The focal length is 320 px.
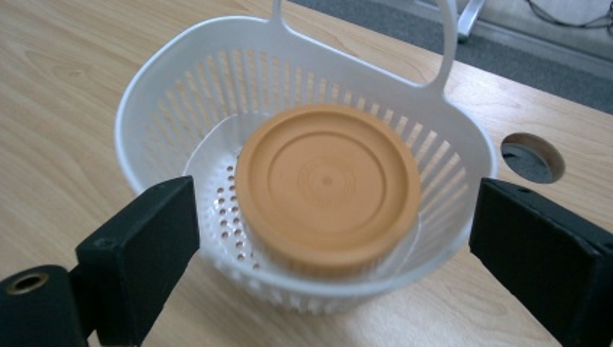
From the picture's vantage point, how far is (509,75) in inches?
53.66

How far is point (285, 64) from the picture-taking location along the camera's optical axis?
183 millimetres

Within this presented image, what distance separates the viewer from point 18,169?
229 mm

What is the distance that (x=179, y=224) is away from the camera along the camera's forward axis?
8.4cm

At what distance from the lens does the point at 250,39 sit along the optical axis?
0.175 meters

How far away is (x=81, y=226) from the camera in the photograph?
0.686 feet

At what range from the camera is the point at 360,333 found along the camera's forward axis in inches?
7.15

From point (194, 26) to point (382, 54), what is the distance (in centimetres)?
20.5

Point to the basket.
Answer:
[166, 94]

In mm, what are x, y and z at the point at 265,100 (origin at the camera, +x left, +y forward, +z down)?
(27, 209, -48)

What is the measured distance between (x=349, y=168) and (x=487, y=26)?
1.801m

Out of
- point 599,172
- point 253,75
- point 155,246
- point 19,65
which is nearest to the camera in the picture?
point 155,246

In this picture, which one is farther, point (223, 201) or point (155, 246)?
point (223, 201)

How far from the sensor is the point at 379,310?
7.42 inches

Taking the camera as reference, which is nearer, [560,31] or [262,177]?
[262,177]

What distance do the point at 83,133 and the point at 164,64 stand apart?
0.488ft

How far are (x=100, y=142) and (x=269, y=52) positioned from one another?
0.161 m

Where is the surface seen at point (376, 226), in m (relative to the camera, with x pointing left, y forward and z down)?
(-0.028, 0.127, 0.021)

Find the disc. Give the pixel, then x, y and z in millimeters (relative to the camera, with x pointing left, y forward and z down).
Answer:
[327, 185], at (-10, 140, 6)
